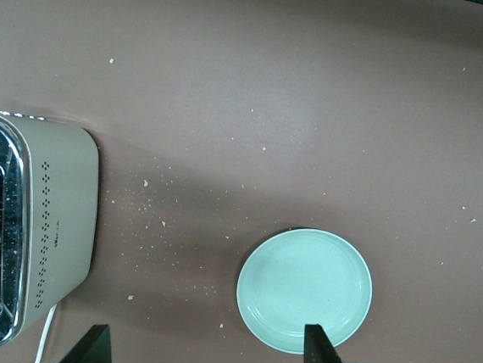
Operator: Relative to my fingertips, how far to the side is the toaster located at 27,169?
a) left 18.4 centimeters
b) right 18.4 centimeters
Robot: a
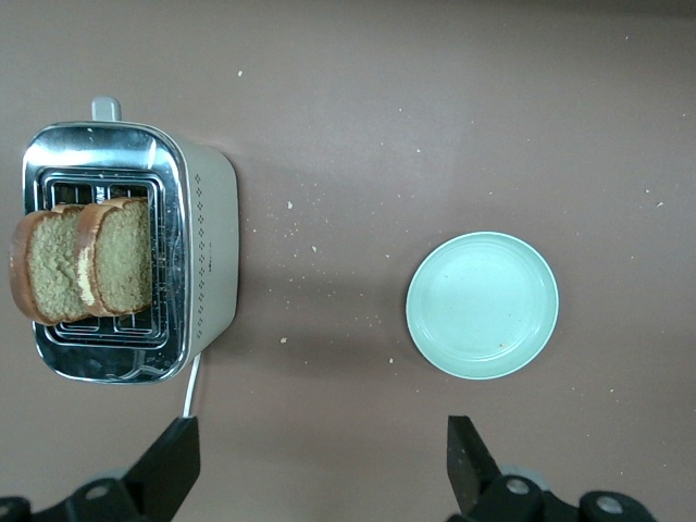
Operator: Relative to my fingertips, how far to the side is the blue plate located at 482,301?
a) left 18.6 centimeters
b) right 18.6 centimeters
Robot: b
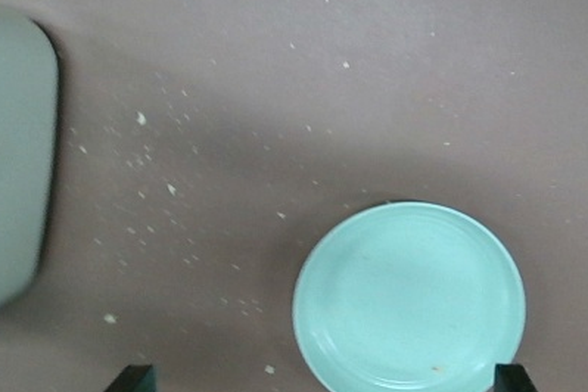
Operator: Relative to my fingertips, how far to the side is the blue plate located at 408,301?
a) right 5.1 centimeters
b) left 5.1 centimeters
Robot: a
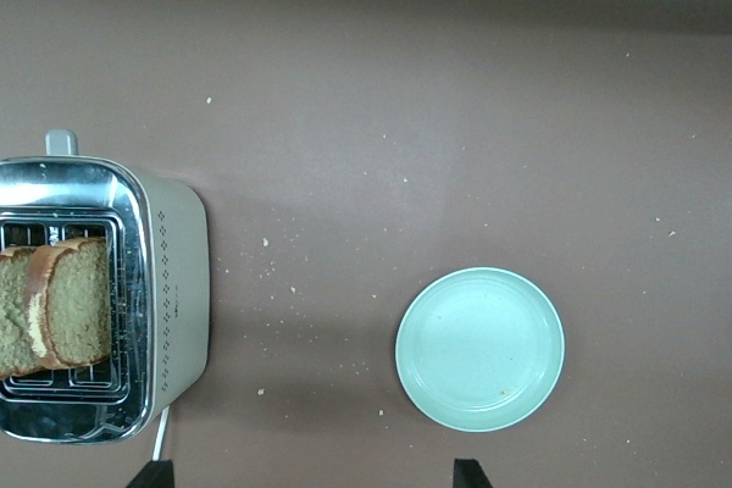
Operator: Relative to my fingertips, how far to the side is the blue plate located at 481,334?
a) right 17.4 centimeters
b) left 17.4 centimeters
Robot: a
